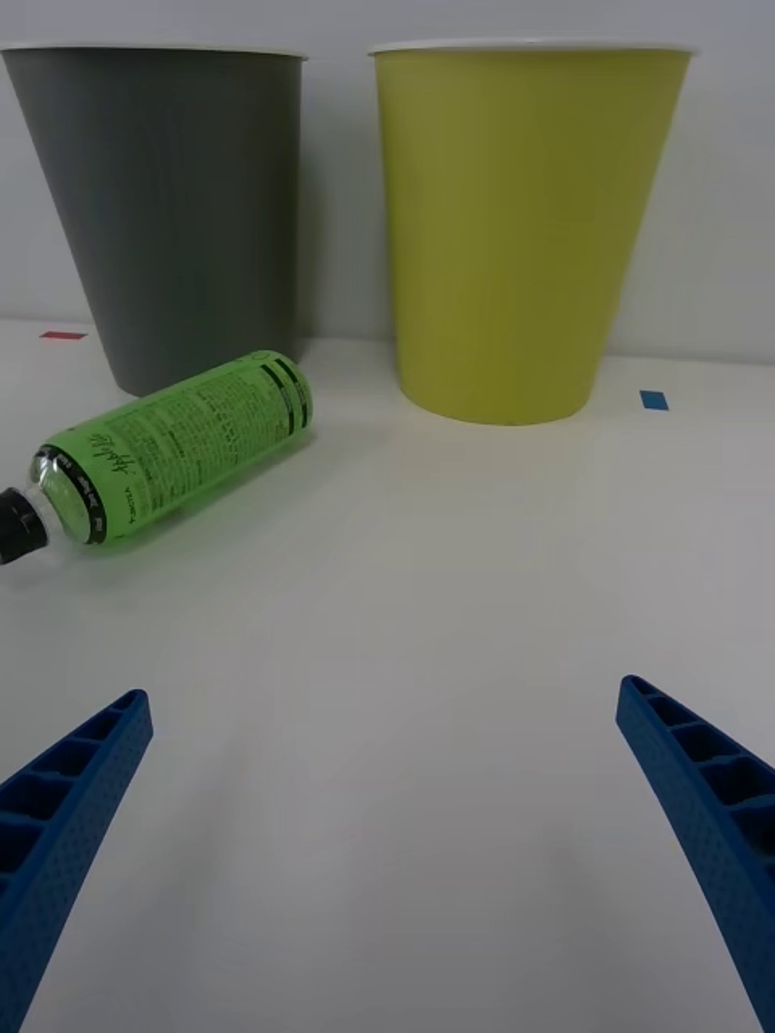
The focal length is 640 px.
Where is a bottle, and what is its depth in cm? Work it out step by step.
Pixel: (125, 472)
Opposite edges: (125, 406), (169, 510)
Apparent size = sqrt((169 - 125)^2 + (510 - 406)^2) = 113 px
True size ≈ 5.9 cm
Distance from the camera = focal length * true size / apparent size = 640 * 5.9 / 113 = 33.4 cm
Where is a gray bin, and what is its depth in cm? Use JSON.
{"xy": [176, 205], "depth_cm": 41.3}
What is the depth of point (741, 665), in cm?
27.1
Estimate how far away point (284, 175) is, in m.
0.45
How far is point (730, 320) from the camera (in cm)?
56.1
